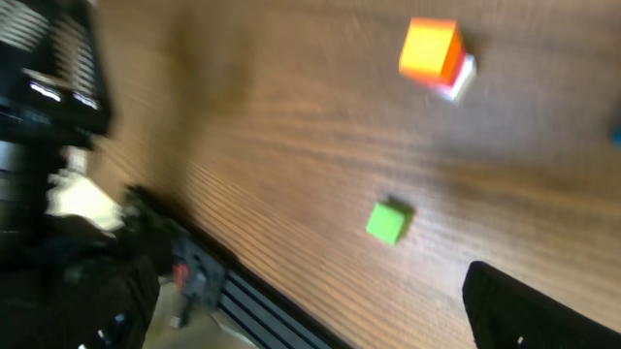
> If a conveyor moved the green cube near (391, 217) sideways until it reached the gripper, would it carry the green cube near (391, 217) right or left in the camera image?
left
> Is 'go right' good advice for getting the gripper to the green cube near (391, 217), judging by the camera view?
yes
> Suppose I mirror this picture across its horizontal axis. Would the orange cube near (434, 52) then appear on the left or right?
right
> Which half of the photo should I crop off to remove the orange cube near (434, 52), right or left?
right
